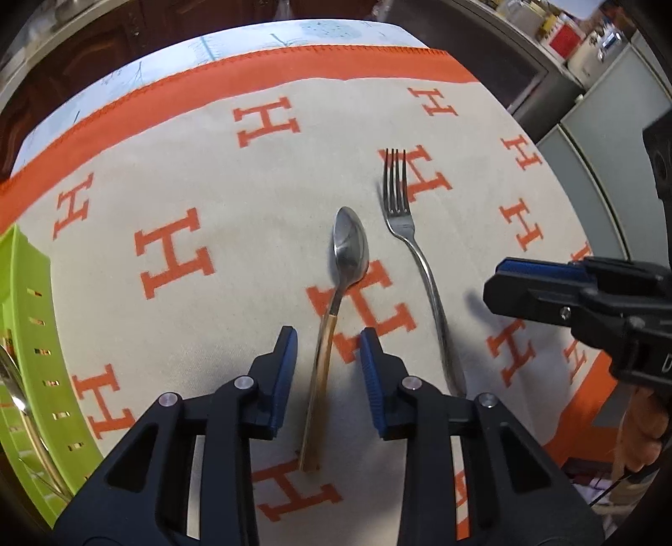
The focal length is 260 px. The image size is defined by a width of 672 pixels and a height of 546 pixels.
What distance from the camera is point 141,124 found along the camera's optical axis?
6.00 inches

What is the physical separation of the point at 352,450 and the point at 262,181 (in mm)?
166

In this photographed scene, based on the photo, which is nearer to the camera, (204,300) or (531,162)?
(204,300)

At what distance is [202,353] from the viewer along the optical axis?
4.62 inches

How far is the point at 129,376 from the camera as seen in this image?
0.341ft

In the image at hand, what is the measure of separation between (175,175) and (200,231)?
49mm

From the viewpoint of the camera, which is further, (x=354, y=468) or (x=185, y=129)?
(x=185, y=129)

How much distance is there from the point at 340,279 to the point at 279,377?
6.6 centimetres

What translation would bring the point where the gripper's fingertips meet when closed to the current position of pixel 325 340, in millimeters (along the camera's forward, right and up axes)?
(-2, -2, -5)

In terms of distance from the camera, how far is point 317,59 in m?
0.206

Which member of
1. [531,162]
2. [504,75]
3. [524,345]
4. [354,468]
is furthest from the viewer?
[504,75]

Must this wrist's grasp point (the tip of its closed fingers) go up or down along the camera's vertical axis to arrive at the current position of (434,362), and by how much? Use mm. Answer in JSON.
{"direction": "down", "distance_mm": 23}

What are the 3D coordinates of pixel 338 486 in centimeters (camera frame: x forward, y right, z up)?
(10.4, 0.5, -12.4)

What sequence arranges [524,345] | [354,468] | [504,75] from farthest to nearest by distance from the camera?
[504,75] → [524,345] → [354,468]

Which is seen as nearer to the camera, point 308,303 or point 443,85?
point 308,303

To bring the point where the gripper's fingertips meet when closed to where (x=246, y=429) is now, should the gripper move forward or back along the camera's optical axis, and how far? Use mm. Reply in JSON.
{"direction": "back", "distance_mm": 66}

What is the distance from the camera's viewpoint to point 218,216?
0.461 ft

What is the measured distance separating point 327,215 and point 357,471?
151 millimetres

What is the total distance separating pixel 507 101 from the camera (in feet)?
1.388

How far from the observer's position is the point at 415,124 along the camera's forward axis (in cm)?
19.3

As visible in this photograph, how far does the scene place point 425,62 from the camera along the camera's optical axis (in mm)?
243

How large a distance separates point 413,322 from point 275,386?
91 mm

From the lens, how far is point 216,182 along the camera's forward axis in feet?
0.480

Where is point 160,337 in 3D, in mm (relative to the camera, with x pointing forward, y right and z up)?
(115, -92, -40)

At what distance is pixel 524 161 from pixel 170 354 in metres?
0.360

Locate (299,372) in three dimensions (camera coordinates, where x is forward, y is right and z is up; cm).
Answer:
(12.3, -1.5, -5.5)

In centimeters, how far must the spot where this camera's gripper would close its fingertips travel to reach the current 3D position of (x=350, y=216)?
6.3
